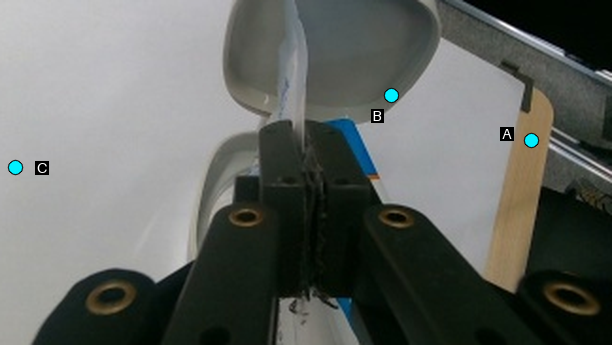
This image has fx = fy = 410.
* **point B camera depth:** 17.5 centimeters.
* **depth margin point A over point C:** 15.0 centimeters.
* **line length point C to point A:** 41.6 centimeters.
